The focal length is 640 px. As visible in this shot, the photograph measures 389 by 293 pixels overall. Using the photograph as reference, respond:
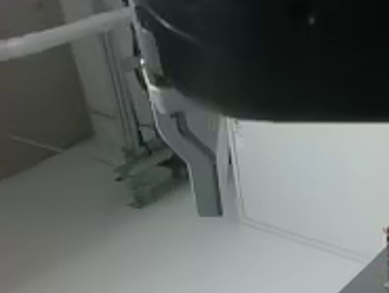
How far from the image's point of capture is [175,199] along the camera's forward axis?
237.1 cm

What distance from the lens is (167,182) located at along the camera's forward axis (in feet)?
8.154

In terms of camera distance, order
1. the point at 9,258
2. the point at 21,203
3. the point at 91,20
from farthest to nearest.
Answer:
the point at 21,203
the point at 9,258
the point at 91,20

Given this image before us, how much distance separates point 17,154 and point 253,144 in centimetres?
122.4

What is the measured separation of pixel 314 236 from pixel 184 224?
1.583 feet

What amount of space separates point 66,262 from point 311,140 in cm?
87.7

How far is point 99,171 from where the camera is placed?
2690 millimetres

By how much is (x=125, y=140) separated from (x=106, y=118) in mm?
629

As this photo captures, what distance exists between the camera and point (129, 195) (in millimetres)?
2465

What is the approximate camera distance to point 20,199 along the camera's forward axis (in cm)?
256.0

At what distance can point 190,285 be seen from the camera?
186.9 cm

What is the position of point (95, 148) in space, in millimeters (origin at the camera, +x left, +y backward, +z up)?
(433, -2936, -10)

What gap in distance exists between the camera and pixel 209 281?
1869 millimetres

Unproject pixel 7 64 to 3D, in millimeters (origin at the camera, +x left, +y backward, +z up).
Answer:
(730, -2683, 323)

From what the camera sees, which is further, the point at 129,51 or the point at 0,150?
the point at 0,150

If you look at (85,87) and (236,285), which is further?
(85,87)

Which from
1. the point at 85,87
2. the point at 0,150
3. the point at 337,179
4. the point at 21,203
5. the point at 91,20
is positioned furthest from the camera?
the point at 85,87

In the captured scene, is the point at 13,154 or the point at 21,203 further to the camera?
the point at 13,154

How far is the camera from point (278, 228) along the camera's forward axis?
2.032m

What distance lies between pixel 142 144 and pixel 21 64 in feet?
2.321

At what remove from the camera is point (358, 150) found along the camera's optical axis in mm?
1681

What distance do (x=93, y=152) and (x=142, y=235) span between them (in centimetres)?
80.4

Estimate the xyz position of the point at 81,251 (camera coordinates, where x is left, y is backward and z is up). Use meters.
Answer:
(0.362, -2.136, -0.340)
